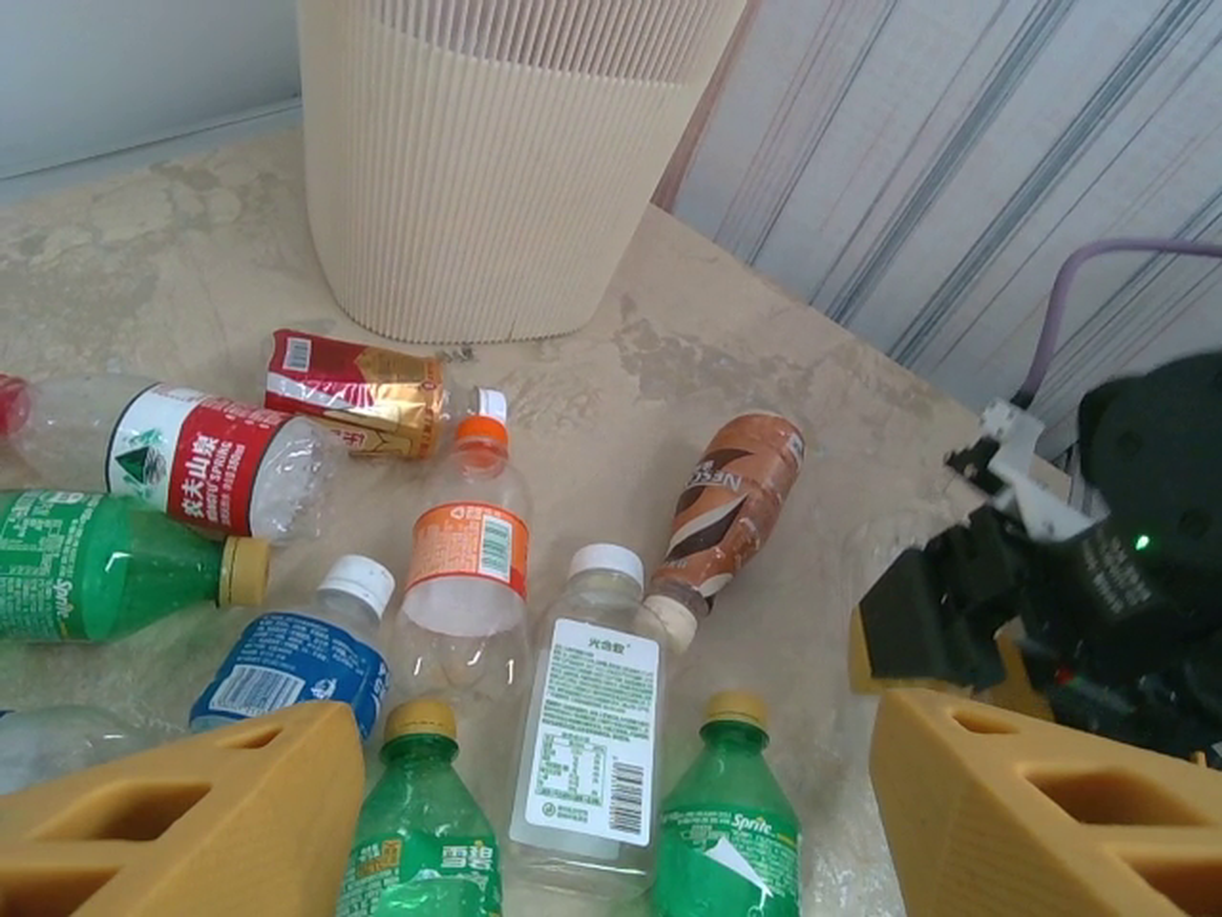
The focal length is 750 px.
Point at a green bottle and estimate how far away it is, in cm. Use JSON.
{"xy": [730, 841], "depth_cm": 29.2}
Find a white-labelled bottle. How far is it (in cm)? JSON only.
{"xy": [583, 736], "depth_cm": 32.0}
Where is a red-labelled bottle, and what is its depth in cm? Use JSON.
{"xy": [210, 463], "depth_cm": 32.3}
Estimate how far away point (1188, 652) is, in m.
0.26
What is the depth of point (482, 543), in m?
0.34
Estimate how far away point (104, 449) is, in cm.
32.2
